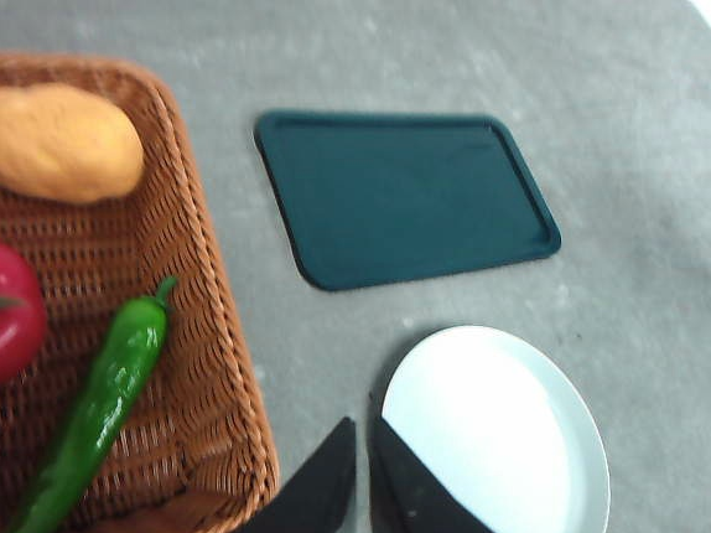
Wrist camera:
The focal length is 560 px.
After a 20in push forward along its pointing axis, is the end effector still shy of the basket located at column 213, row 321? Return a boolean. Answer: false
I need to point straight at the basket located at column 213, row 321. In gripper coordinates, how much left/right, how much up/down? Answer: left by 3.2in / down by 1.9in
